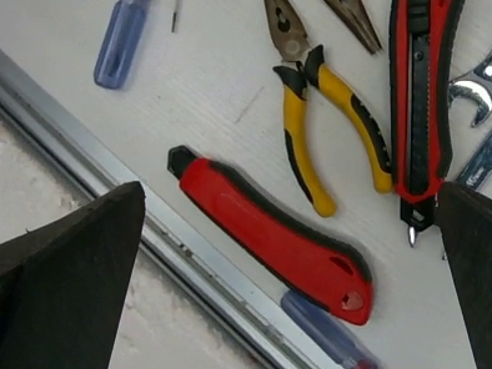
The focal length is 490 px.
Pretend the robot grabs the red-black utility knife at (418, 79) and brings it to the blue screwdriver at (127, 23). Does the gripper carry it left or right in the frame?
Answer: left
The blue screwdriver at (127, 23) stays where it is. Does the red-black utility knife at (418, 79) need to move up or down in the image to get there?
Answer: up
